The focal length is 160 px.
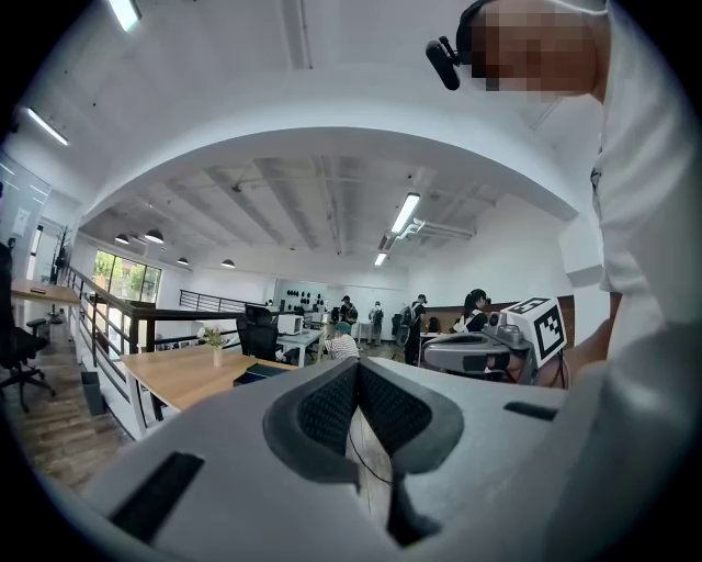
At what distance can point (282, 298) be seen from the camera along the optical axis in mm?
5679

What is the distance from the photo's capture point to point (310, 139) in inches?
30.79

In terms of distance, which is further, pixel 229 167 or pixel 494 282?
pixel 229 167

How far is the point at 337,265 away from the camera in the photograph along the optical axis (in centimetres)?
595.6

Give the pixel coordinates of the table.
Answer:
(182, 379)

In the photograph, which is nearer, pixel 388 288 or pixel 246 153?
pixel 246 153

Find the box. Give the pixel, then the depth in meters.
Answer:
[258,373], 0.759 meters

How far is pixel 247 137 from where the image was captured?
72.4 centimetres

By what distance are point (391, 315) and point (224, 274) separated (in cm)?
673.9

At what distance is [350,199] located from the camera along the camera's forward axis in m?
3.418

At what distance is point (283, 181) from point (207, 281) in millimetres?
5718

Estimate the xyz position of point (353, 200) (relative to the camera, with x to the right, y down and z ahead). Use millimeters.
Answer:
(27, -1718, 3444)

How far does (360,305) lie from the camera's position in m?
5.765

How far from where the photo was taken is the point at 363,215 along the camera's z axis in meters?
4.003

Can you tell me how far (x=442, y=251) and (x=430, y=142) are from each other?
13.069 ft

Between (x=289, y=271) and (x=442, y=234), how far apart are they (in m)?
5.064

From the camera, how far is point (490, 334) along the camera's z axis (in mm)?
194

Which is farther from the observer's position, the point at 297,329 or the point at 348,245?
the point at 348,245

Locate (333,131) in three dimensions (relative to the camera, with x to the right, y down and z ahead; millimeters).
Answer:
(-100, -796, 719)
